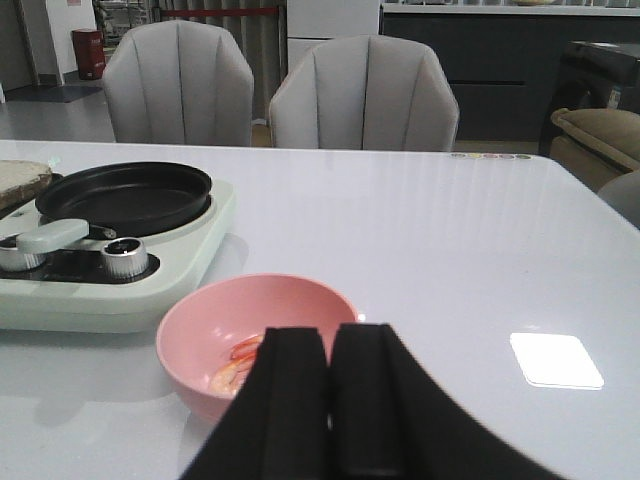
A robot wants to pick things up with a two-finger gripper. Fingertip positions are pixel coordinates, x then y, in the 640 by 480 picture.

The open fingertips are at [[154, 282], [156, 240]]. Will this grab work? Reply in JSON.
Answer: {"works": false, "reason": "slips"}

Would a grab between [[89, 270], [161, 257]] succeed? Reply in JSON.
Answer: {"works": true}

